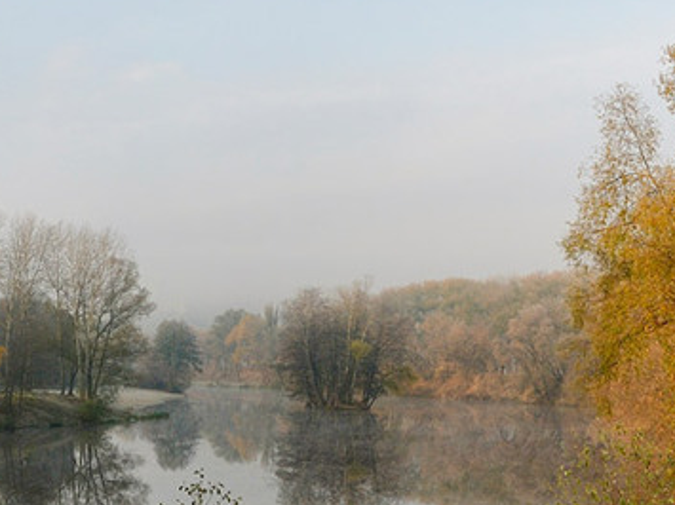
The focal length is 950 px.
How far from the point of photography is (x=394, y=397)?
253ft

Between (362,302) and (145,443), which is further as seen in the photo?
(362,302)

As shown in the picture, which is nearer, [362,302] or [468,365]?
[362,302]

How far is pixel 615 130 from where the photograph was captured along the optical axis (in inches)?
639

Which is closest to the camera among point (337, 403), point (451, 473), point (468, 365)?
point (451, 473)

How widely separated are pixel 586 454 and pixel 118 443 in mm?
32591

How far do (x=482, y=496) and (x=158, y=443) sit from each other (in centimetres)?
1898

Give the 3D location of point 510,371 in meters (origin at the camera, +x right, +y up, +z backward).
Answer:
(13.23, -9.49, -75.62)

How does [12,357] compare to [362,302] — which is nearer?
[12,357]

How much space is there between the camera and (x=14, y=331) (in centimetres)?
4336

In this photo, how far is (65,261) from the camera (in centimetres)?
4800

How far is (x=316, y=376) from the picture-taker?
6467cm

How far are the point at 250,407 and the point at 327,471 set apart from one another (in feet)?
128

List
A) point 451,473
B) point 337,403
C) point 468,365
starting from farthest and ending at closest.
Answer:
point 468,365 > point 337,403 > point 451,473

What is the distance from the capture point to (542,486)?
26634 millimetres

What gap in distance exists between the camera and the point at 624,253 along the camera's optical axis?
1464 cm

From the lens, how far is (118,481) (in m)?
27.7

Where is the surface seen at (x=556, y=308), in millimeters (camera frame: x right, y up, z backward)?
(17100, -4717, -78095)

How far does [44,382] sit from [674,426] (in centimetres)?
4045

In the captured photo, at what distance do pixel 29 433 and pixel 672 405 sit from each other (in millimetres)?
32190

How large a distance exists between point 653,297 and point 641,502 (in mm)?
4858

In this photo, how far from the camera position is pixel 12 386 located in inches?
1653

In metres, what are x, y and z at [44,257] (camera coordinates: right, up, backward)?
(-15.01, -0.27, -47.00)
